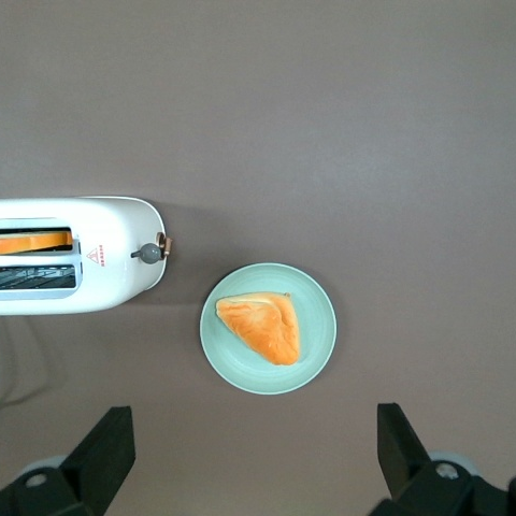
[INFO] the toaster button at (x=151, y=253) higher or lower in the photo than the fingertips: higher
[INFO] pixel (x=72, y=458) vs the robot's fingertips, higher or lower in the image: lower
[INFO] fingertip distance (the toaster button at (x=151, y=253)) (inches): 14.4
